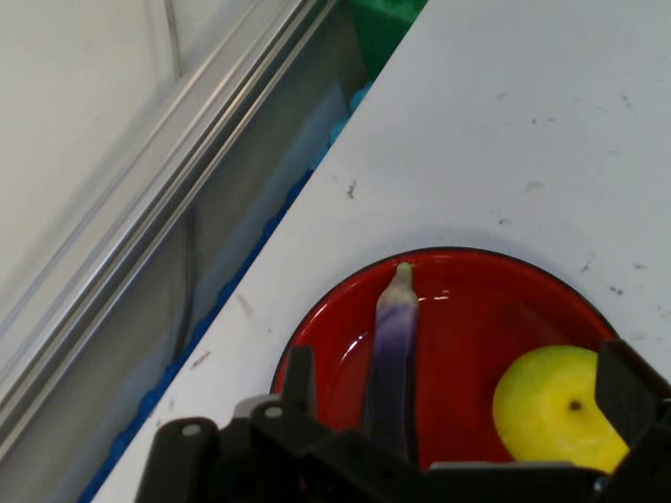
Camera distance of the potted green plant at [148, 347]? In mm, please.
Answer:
I don't see a potted green plant.
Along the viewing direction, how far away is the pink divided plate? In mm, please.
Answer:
I can't tell, because I don't see any pink divided plate.
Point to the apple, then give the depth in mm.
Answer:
[545, 410], 368 mm
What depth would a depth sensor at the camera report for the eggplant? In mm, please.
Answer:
436 mm or so.
